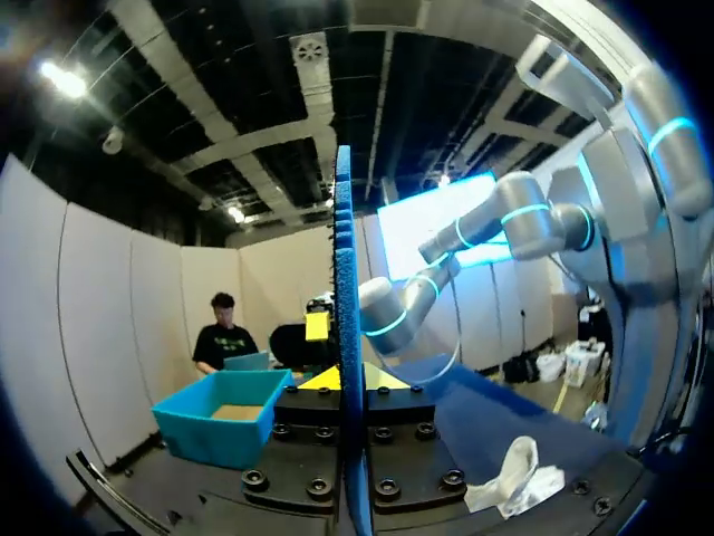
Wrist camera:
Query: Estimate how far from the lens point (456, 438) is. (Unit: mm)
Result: about 402 millimeters
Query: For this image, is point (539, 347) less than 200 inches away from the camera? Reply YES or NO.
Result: YES
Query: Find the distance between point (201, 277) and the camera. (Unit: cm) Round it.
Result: about 230 centimeters
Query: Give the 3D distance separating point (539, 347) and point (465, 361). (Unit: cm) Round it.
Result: about 112 centimeters
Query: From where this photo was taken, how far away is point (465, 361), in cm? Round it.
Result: about 216 centimeters
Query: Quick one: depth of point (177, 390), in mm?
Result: about 1580 millimeters
